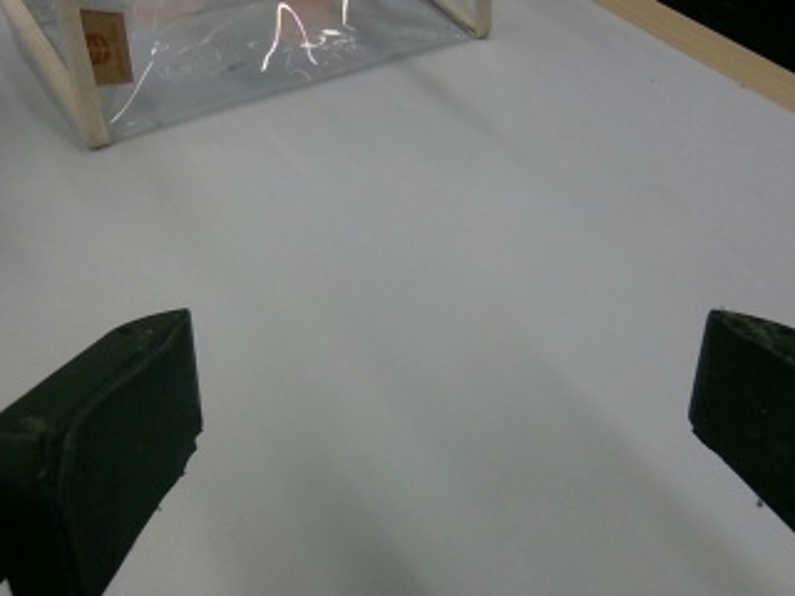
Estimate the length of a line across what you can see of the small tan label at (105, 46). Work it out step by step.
True size ≈ 1.7 cm
Opposite edges: (89, 49), (128, 43)
Size in the image = sqrt((128 - 89)^2 + (49 - 43)^2) = 39 px
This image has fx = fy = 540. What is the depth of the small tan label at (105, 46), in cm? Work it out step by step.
Depth = focal length * true size / size in the image = 540 * 1.7 / 39 = 23.5 cm
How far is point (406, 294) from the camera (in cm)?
21.9
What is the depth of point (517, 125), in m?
0.29
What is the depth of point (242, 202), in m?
0.24
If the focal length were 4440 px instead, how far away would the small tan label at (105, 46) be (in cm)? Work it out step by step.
Depth = focal length * true size / size in the image = 4440 * 1.7 / 39 = 193.5 cm
